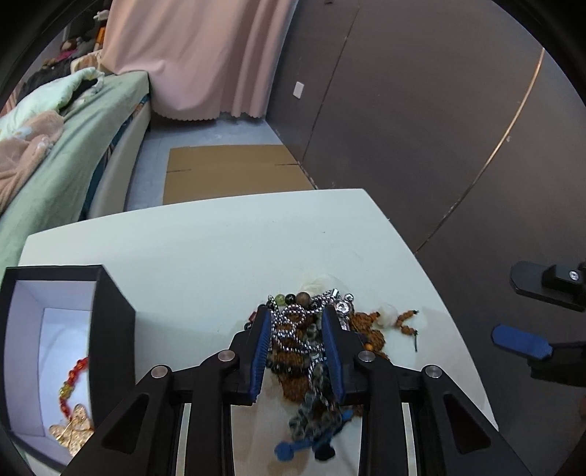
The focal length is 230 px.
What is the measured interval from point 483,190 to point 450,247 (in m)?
0.175

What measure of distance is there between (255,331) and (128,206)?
0.913 m

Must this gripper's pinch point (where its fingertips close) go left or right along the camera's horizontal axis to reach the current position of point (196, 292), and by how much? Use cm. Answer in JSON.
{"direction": "left", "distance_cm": 7.1}

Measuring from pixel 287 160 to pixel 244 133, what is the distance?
39.2 cm

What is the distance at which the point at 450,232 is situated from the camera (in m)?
0.478

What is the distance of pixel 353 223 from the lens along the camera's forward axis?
0.778 feet

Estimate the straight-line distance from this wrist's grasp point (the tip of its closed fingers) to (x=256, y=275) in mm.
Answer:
54

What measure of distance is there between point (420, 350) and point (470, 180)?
46.6cm

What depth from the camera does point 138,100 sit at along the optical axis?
0.628 metres

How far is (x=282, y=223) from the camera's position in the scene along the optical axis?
21.2 cm

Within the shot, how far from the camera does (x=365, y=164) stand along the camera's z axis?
71.3 centimetres

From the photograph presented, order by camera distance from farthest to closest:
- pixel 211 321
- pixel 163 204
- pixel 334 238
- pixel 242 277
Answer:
pixel 163 204 → pixel 334 238 → pixel 242 277 → pixel 211 321

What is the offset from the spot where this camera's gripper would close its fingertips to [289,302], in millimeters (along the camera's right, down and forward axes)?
(-3, -4, 13)

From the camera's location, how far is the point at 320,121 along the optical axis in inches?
34.78

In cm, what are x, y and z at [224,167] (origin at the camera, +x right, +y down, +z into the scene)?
(-33.2, -40.8, 96.9)

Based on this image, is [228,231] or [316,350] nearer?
[316,350]

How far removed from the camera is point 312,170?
3.334ft

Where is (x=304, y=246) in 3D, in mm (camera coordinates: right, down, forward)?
(9, -7, 201)

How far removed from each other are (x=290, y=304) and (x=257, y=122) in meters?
1.614

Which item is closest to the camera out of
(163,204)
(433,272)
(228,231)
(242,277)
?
(242,277)

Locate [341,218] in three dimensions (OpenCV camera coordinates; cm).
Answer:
(5.0, -3.9, 23.7)

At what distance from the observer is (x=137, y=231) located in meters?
0.165

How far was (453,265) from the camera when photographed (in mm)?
481

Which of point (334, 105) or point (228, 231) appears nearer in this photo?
point (228, 231)

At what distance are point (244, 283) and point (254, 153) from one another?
110.5cm

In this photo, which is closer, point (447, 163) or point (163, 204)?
point (447, 163)

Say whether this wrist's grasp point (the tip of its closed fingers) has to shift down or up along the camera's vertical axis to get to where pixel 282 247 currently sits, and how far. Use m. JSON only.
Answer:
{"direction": "up", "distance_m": 0.041}
